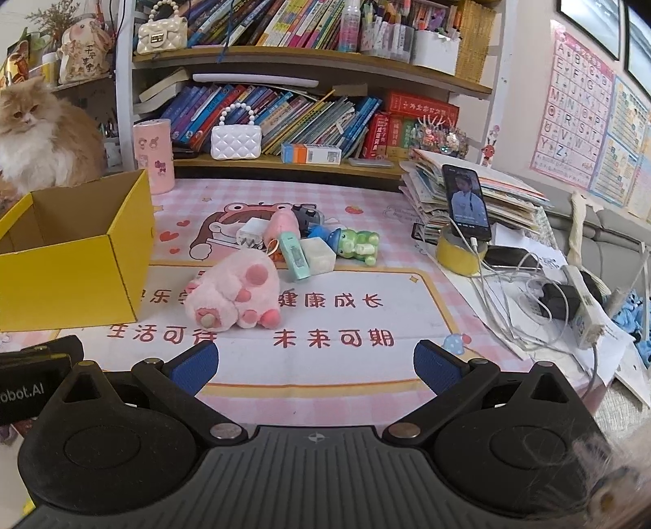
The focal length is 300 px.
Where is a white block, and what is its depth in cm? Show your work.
Position in the image: (320, 256)
Edge pixels: (314, 237), (326, 272)
Size in the image = √((326 − 314)² + (272 − 237)²) = 37 px
Physical size ≈ 5.5 cm
Depth = focal length × physical size / size in the image = 300 × 5.5 / 37 = 44.6 cm
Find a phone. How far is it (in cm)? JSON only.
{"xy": [466, 206], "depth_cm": 46.8}
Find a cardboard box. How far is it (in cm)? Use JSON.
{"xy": [75, 248], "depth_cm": 23.3}
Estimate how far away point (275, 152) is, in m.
0.744
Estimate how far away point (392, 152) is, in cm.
81.9
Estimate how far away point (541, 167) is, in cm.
98.0
